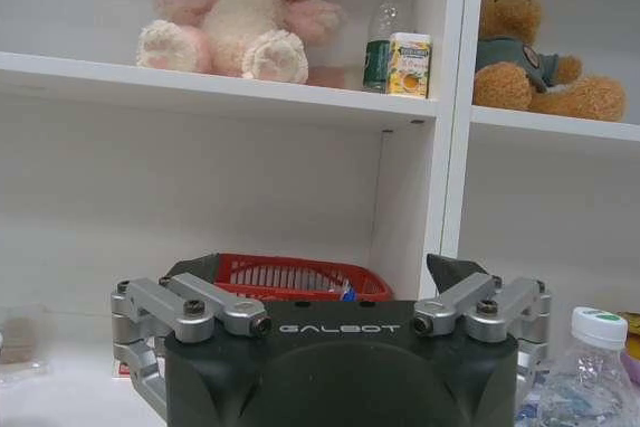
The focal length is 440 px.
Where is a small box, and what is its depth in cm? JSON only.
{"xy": [411, 49], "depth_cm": 49.8}
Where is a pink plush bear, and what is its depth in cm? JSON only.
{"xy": [245, 30], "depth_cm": 54.9}
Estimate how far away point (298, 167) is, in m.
0.695
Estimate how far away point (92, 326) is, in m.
0.630
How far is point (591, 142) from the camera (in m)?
0.535
